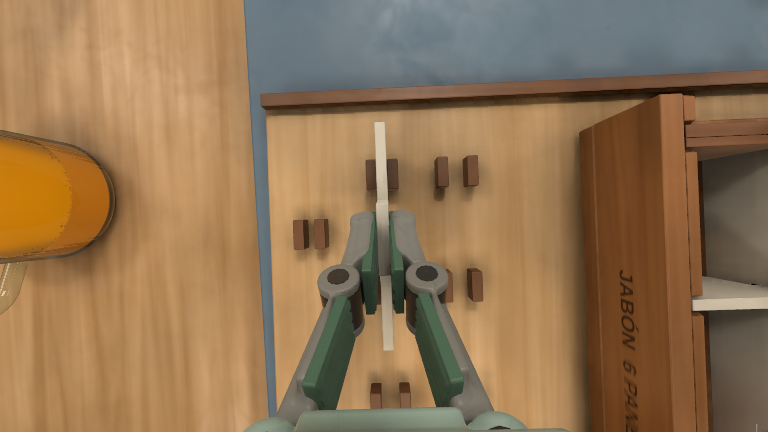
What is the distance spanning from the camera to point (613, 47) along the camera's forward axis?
0.753 ft

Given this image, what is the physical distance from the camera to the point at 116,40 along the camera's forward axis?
27.9 cm

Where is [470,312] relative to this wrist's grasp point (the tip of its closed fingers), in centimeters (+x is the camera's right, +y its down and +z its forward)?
(6.7, 5.9, 8.4)

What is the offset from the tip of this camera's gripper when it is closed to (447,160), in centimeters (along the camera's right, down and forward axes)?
(4.6, -5.5, 7.1)

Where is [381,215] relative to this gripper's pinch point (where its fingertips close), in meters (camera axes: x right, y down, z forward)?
(-0.001, -0.015, -0.002)

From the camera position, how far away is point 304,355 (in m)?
0.08

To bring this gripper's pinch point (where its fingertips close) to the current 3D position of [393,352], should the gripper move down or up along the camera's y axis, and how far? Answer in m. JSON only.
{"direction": "down", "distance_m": 0.090}

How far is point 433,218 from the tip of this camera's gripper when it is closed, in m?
0.09

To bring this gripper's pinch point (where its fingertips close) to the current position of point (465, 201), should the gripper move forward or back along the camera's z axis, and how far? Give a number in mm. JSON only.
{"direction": "forward", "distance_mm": 84}

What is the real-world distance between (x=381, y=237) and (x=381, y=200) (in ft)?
0.09

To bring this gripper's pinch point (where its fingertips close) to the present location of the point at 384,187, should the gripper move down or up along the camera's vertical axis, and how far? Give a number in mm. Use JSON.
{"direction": "up", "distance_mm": 31}

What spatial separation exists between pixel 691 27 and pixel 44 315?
632mm

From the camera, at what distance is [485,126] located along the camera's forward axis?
0.720 feet

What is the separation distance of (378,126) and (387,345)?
12.1 centimetres

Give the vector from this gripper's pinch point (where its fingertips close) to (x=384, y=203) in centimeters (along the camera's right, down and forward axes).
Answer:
(0.0, -2.1, -0.2)

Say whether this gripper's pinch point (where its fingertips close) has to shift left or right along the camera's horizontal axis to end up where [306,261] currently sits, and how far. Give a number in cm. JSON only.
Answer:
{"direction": "left", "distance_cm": 6.0}

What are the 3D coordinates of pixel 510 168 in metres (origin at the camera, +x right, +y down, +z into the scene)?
(0.097, -0.036, 0.219)

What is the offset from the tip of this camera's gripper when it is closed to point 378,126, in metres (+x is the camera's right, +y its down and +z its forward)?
(-0.003, -0.065, 0.022)

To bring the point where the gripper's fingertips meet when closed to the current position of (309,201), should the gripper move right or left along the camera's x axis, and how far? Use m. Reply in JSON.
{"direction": "left", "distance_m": 0.058}

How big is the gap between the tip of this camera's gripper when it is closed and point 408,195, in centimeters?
9.3
